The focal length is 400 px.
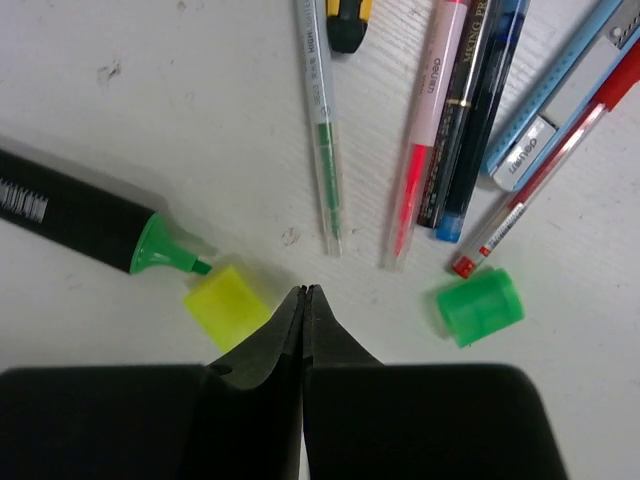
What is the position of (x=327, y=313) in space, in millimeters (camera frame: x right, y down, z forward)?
(2, 20, 113)

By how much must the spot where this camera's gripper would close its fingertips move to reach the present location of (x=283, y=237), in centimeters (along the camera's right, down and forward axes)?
(-1.1, -2.1, 1.5)

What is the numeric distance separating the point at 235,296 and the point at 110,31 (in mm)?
108

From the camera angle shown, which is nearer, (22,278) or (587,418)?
(22,278)

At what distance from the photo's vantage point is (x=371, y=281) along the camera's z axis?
17.3 centimetres

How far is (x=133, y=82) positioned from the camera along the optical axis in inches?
5.64

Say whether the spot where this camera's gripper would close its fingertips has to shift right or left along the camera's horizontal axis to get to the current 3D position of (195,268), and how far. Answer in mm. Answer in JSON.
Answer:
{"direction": "left", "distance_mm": 44}

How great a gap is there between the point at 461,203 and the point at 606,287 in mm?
89

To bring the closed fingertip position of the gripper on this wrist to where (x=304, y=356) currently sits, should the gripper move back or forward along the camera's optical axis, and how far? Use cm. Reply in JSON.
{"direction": "back", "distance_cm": 6.5}

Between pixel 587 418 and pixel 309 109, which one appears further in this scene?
pixel 587 418

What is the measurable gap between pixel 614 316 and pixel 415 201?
0.119m

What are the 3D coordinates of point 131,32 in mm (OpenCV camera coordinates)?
(-67, -74, 138)

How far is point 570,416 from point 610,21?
183 mm

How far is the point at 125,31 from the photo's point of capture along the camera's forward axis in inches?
5.44

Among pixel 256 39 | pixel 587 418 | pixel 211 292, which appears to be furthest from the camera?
pixel 587 418

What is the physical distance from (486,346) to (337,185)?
10.7 cm

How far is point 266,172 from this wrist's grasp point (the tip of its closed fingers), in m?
0.050

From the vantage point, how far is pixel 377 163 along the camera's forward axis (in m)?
0.157

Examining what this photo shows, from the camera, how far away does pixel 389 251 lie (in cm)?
16.4

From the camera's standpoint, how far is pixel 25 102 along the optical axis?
0.470ft

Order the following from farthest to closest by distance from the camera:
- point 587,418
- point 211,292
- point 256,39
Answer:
point 587,418, point 211,292, point 256,39

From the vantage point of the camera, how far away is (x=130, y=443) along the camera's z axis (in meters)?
0.030

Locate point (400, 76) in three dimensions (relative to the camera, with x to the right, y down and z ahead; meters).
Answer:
(0.029, -0.062, 0.148)

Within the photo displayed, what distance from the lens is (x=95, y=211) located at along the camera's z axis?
143mm

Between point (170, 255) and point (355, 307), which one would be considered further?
point (355, 307)

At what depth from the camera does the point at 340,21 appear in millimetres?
132

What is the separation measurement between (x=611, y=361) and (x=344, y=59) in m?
0.192
